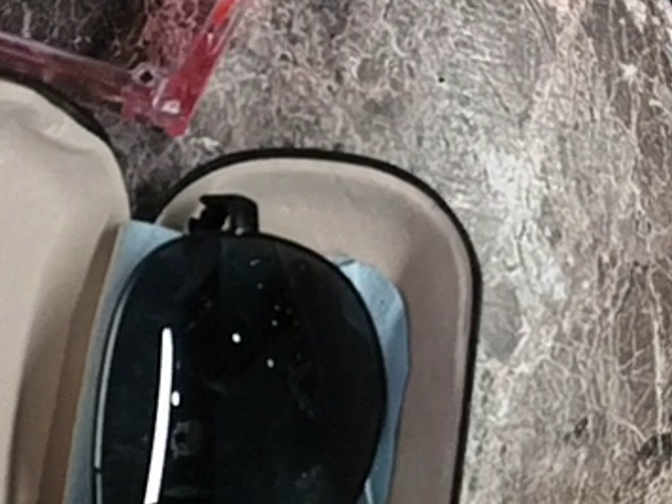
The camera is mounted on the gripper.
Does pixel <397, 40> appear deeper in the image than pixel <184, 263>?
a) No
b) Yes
b)
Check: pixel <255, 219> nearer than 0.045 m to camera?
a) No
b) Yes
a)
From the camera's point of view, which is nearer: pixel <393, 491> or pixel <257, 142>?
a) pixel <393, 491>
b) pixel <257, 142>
a)
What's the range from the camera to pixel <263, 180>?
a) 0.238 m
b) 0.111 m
b)
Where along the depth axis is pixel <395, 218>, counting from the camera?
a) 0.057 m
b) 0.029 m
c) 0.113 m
c)
